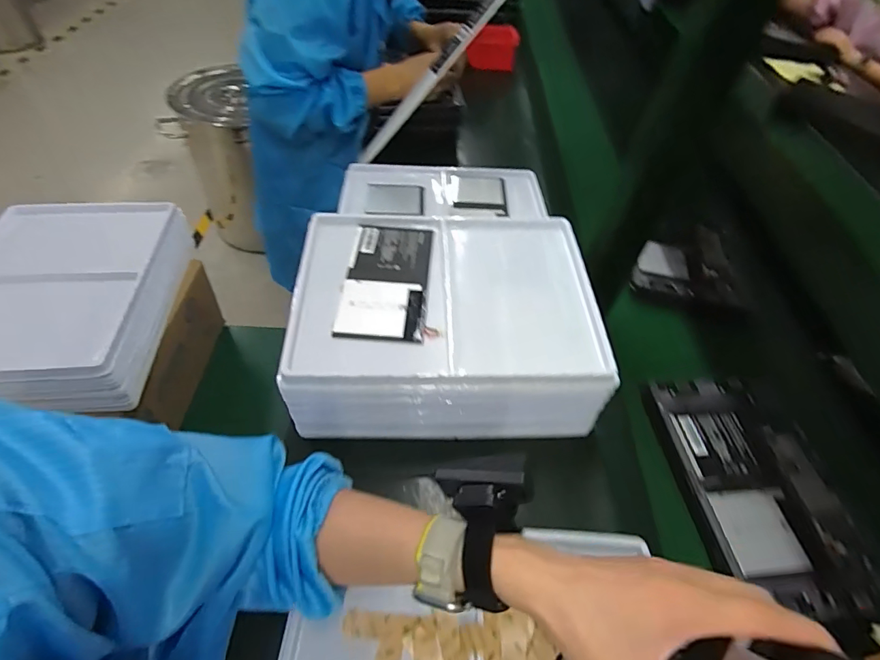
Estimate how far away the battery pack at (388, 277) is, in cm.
52.4
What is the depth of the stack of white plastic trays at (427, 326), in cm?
55.0
